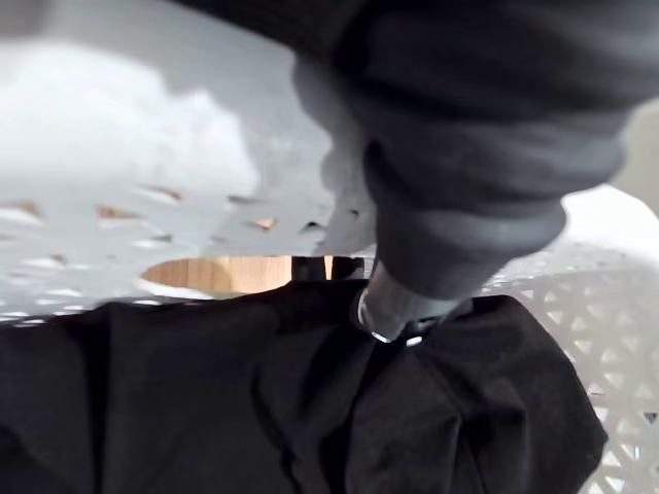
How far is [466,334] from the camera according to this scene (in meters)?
0.142

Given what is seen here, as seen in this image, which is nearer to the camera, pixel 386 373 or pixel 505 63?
pixel 505 63

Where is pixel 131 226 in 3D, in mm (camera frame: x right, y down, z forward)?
(-50, -7, 76)

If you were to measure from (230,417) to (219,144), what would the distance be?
112 mm

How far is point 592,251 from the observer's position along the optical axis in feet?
0.430

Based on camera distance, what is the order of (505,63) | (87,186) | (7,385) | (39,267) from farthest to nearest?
(7,385), (39,267), (87,186), (505,63)

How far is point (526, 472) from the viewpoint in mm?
130

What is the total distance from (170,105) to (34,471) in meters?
0.147

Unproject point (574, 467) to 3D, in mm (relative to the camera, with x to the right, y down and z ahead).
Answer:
(104, 93, 136)

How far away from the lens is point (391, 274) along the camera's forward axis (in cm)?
8.4

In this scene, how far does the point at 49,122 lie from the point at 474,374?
6.16 inches

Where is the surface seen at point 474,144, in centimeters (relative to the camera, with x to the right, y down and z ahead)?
(2.1, -1.8, 4.9)

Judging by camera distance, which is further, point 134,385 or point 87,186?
point 134,385

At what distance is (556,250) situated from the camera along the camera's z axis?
0.126 meters

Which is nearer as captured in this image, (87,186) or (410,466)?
(87,186)

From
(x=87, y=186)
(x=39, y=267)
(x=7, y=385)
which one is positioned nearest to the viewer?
(x=87, y=186)

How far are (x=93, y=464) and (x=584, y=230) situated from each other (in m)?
0.204

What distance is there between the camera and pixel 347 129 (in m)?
0.061

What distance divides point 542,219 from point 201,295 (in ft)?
0.407

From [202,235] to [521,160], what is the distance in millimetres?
75

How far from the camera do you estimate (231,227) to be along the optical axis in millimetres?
85

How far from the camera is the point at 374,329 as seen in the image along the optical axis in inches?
4.30

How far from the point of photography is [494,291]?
18.5 centimetres
